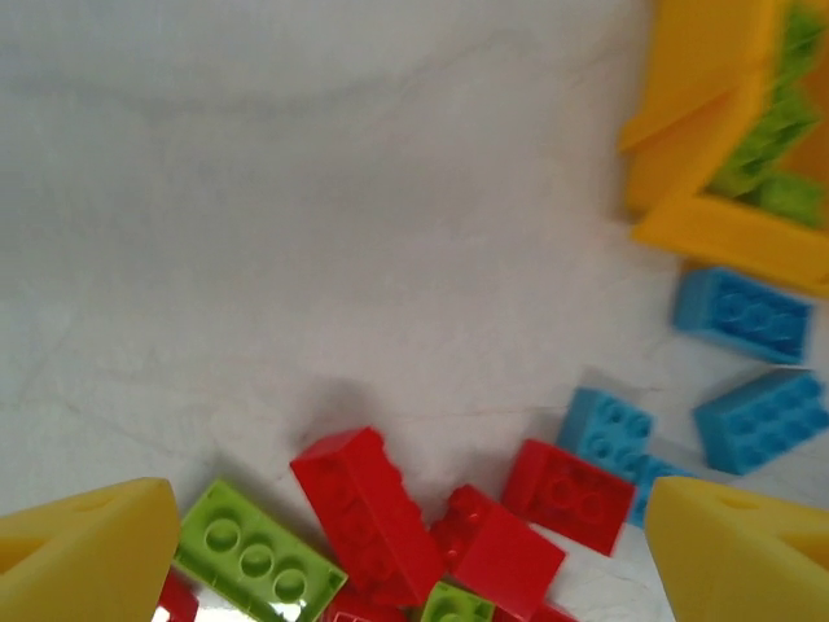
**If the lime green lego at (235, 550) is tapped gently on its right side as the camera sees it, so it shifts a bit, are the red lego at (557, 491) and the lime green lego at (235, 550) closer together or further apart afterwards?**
further apart

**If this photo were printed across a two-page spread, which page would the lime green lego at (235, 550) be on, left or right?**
left

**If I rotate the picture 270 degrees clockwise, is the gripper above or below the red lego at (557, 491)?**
below

